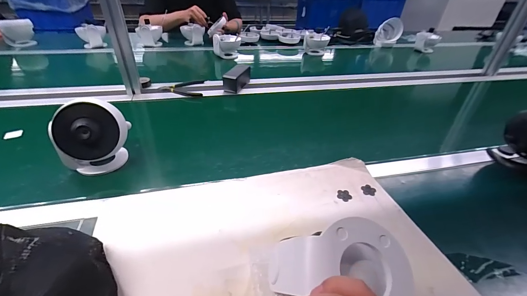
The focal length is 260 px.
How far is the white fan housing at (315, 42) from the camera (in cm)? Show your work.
Edge pixels: (303, 40), (330, 40)
Actual span ≈ 13.1 cm
Apparent span = 330 − 303 = 27 px
Distance = focal length × actual span ÷ apparent span = 260 × 13.1 ÷ 27 = 126.1 cm
